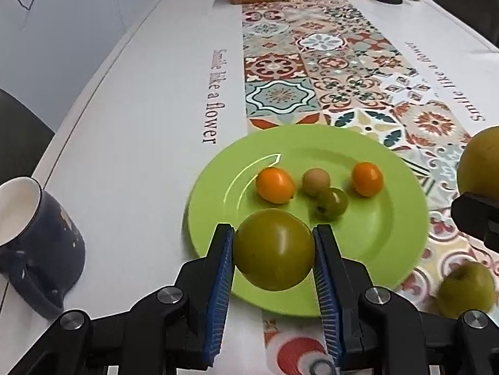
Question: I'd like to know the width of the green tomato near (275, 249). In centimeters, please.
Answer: 2.9 cm.

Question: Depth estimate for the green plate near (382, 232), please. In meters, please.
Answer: 0.279 m.

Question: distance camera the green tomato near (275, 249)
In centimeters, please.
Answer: 10.6 cm.

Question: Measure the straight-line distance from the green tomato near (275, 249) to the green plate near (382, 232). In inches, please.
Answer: 8.0 in.

